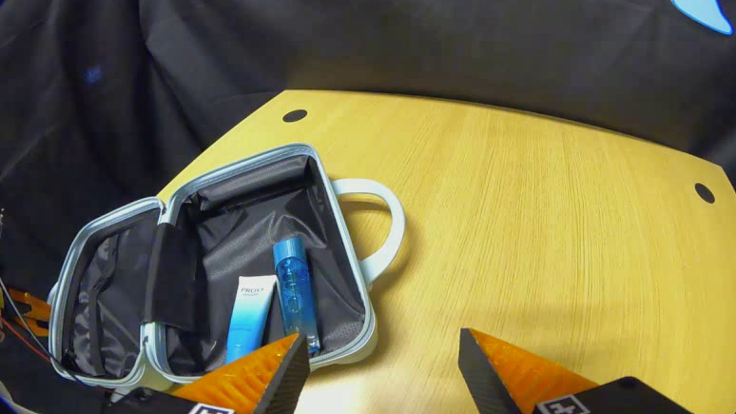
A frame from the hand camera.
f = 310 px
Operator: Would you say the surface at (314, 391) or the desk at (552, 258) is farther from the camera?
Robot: Farther: the desk at (552, 258)
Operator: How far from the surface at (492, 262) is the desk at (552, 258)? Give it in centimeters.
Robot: It's about 7.7 cm.
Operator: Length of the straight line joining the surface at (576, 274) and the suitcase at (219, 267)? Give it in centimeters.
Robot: approx 43.0 cm
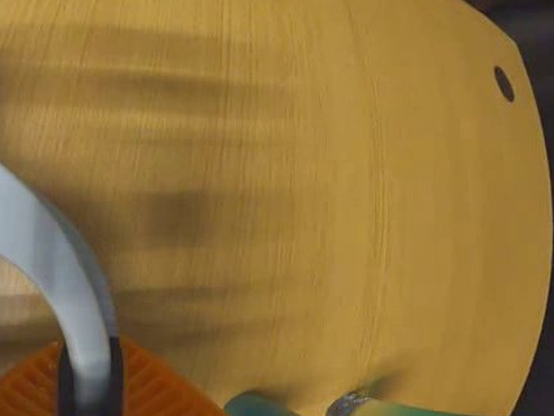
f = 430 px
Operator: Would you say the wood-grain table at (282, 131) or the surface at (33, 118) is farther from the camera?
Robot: Farther: the wood-grain table at (282, 131)
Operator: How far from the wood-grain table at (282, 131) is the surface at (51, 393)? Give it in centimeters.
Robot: It's about 23.7 cm.
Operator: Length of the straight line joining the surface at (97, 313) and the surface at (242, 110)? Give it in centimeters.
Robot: approx 19.3 cm
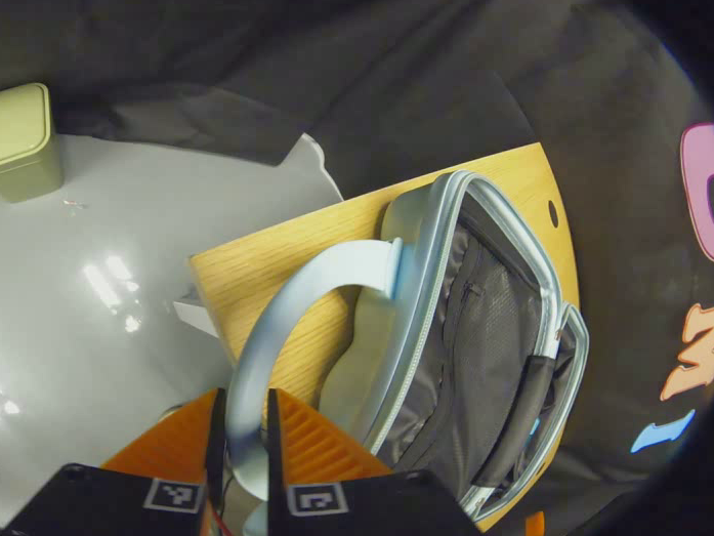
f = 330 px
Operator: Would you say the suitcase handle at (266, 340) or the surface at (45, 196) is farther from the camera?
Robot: Farther: the surface at (45, 196)
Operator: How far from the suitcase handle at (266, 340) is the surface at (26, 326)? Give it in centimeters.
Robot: It's about 87.0 cm.
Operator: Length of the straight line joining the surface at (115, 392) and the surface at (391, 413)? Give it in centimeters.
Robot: approx 86.5 cm
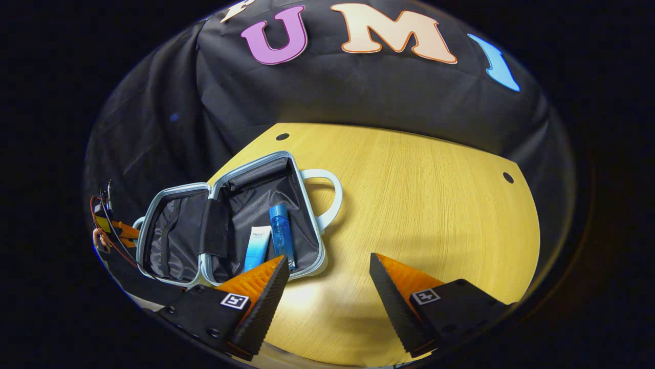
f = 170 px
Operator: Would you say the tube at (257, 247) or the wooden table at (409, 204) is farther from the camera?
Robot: Farther: the wooden table
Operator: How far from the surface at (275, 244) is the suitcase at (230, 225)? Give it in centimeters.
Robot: It's about 13.6 cm.
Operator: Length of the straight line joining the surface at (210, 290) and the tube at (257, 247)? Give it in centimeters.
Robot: approx 21.9 cm
